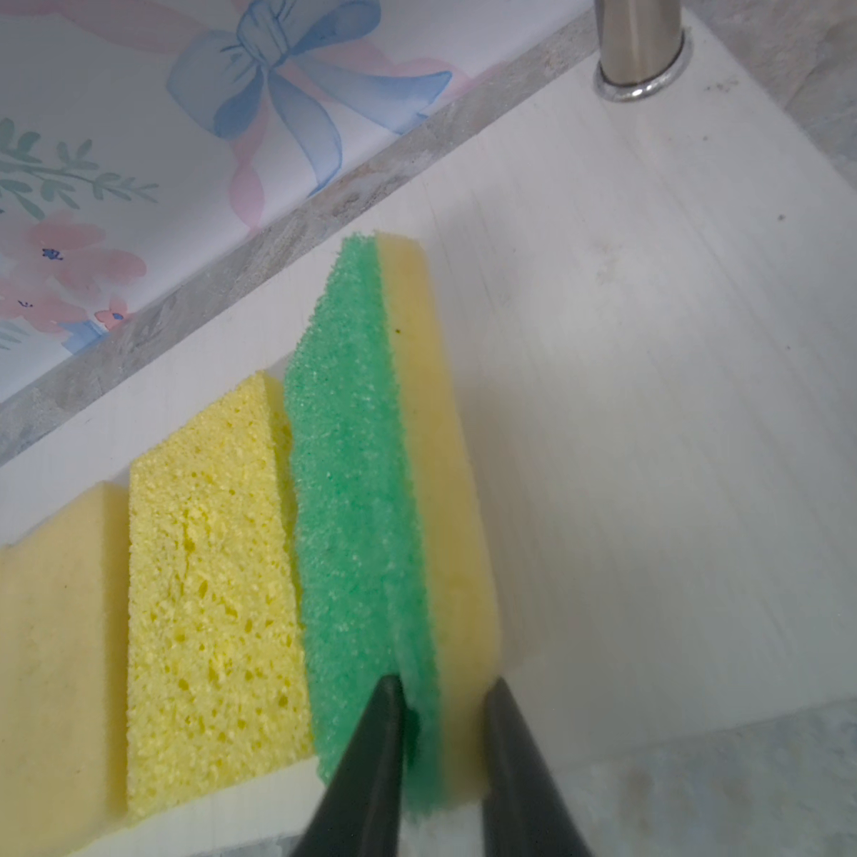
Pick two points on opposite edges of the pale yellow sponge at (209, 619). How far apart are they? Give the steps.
True size ≈ 11.8 cm
Edges: (195, 417), (221, 787)
Size in the image = √((221 − 195)² + (787 − 417)²) = 371 px
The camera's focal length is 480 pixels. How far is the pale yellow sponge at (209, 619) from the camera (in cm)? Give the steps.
Depth = focal length × true size ÷ size in the image = 480 × 11.8 ÷ 371 = 15.3 cm
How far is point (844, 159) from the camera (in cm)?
18.9
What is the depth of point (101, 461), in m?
0.244
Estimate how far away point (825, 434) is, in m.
0.110
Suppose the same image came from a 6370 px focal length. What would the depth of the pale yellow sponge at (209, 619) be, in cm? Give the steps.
Depth = focal length × true size ÷ size in the image = 6370 × 11.8 ÷ 371 = 202.6 cm
